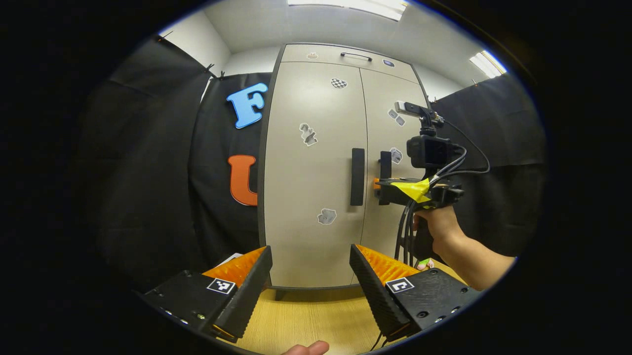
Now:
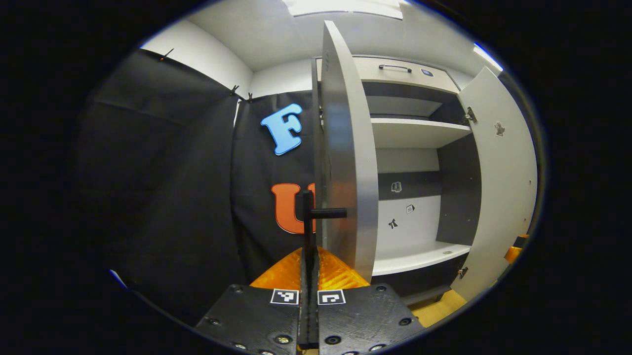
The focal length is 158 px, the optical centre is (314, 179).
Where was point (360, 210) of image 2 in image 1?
moved
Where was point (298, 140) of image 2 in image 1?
[259, 115]
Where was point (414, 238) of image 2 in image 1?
hidden
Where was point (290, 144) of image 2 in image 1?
[250, 118]
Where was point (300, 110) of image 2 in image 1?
[266, 89]
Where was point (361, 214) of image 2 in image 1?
moved
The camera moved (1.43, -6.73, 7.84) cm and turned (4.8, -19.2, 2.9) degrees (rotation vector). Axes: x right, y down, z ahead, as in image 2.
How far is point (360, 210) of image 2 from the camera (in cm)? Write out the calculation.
Match in image 1: it moved, so can't triangulate
Depth by eye ~ 10.0 cm
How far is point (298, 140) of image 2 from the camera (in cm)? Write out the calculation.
Match in image 1: (259, 115)
Lens distortion: too large to triangulate
Depth by eye ~ 55.5 cm
